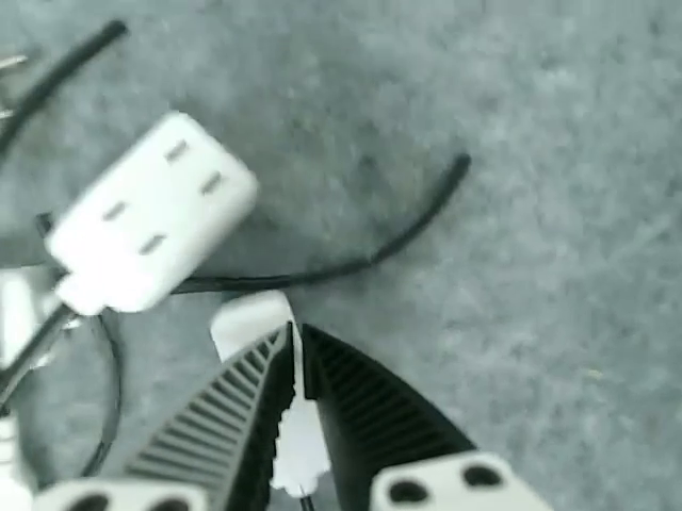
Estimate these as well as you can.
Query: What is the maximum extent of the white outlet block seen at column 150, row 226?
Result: close to 5.3 centimeters
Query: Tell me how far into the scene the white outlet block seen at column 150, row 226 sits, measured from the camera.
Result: Around 11.3 centimeters.
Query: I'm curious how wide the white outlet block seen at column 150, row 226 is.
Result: About 3.0 centimeters.
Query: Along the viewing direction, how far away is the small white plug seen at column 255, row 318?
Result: The depth is 12.9 centimeters.
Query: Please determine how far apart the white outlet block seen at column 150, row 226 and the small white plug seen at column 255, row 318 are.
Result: About 3.6 centimeters.
